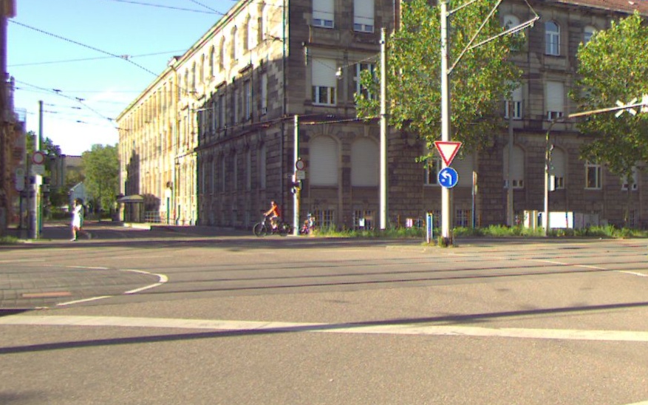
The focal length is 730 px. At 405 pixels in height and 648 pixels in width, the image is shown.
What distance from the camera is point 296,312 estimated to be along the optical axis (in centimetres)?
873

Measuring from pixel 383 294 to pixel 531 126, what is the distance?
4107 centimetres

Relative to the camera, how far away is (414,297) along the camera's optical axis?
994 cm

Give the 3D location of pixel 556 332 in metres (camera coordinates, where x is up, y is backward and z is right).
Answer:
(-1.35, -7.62, 2.50)

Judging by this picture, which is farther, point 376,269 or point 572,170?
point 572,170

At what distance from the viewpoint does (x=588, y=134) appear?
50677 mm

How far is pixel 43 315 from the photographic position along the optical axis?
8.59 metres

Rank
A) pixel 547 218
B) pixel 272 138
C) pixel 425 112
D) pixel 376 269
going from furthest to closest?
pixel 272 138, pixel 547 218, pixel 425 112, pixel 376 269

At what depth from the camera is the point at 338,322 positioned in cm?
823

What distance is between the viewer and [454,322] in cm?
819

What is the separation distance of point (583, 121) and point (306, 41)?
17480mm

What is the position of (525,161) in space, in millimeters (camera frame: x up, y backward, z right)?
(2685, -48675, 13831)

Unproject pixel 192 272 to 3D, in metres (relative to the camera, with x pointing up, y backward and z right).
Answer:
(-1.17, -12.97, -2.27)

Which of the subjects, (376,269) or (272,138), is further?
(272,138)

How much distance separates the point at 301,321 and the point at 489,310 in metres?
2.45

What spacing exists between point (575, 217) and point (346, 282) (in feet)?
109

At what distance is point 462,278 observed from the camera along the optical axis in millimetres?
12130

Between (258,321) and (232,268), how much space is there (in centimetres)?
551

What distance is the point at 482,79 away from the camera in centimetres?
3504

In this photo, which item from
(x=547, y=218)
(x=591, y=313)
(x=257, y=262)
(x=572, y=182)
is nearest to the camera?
(x=591, y=313)

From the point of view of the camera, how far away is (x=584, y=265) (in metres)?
14.0

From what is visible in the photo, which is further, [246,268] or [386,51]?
[386,51]

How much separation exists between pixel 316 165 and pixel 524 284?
32.3 meters
